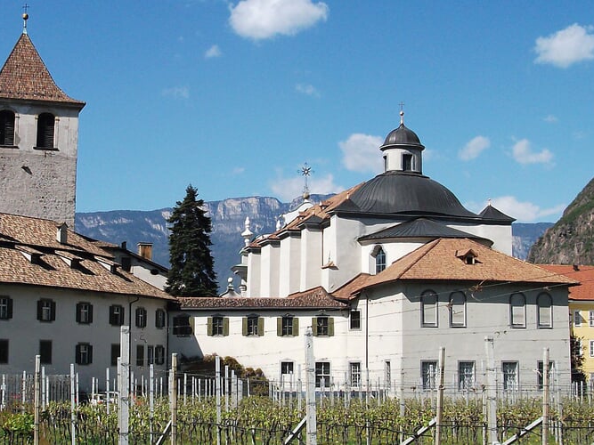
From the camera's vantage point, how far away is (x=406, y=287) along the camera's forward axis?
56240 mm

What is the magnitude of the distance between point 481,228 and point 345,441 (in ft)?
141

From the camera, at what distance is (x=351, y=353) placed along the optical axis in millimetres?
60747

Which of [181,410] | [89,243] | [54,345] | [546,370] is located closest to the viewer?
[546,370]

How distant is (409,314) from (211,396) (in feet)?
45.8

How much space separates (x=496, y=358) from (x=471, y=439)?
21644 mm

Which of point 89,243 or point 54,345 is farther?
point 89,243

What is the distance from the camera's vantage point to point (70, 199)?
241 feet

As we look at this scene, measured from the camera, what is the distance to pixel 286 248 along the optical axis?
75.2 m

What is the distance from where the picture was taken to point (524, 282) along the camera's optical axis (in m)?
57.8

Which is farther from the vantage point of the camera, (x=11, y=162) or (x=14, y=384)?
(x=11, y=162)

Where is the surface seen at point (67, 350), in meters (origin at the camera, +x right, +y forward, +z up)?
(-11.14, 54.46, -6.20)

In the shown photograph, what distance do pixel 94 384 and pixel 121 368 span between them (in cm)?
3898

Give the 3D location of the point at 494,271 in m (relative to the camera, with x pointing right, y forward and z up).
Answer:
(10.06, 58.25, -2.47)

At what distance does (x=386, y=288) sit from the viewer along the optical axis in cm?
5849

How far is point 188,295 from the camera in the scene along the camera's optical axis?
77.3 metres

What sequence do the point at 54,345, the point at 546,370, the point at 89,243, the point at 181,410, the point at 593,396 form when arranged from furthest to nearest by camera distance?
1. the point at 89,243
2. the point at 54,345
3. the point at 593,396
4. the point at 181,410
5. the point at 546,370

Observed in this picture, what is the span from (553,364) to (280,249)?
1236 inches

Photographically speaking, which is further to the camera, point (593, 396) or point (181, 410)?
point (593, 396)

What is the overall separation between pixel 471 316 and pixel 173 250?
28.3 m

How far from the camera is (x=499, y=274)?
57948mm

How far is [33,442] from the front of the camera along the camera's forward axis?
84.6ft

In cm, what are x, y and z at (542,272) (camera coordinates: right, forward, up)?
(1260, 5878, -258)
